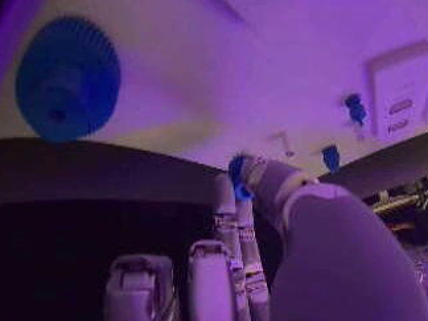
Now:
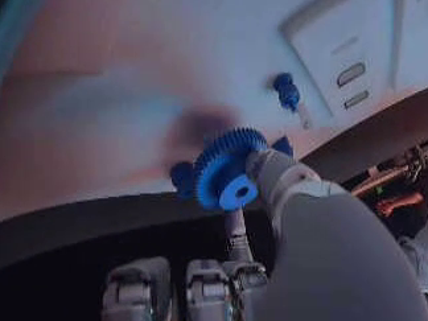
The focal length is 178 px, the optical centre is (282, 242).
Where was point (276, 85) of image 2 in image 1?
[348, 103]
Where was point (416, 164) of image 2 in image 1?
[426, 194]
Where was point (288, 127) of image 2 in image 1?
[342, 137]
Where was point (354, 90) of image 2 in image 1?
[399, 118]
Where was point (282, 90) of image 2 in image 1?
[352, 108]
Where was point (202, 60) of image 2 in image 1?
[313, 67]
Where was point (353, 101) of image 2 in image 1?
[396, 126]
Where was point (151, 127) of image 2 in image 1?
[249, 104]
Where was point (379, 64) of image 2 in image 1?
[421, 102]
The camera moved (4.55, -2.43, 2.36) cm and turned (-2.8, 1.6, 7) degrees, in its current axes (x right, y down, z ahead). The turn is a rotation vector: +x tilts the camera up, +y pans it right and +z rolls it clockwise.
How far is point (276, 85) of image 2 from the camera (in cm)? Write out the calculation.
In image 1: (348, 103)
Lens distortion: too large to triangulate
Estimated depth ≈ 10.2 cm
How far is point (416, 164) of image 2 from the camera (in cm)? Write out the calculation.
In image 1: (426, 194)
Lens distortion: too large to triangulate
Estimated depth ≈ 105.7 cm
